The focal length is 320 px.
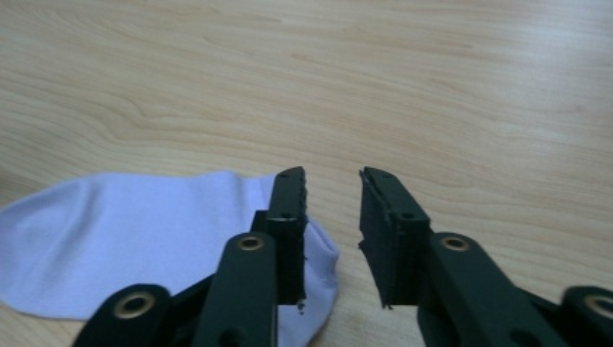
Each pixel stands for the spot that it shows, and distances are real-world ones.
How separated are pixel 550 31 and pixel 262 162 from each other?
0.902ft

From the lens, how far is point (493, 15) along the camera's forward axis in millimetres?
291

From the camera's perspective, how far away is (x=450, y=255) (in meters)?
0.064

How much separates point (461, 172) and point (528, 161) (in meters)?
0.041

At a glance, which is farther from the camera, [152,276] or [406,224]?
[152,276]

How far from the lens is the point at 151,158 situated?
201 millimetres

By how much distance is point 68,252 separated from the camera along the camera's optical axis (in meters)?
0.158

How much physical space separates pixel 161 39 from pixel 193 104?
11.4cm

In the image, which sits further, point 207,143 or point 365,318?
point 207,143

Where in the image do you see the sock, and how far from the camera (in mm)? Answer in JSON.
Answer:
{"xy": [143, 232], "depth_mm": 165}

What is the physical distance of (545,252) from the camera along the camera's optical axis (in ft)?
0.485

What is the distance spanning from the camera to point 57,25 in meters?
0.330

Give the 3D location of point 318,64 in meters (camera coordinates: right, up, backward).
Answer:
(0.010, 0.089, -0.257)

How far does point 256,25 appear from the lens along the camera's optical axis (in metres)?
0.304

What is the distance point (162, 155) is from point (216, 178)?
47 mm

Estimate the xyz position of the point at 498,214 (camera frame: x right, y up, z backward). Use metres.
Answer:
(0.099, -0.022, -0.162)

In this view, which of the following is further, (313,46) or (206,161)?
(313,46)

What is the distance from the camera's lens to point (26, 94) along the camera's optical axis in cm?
25.4
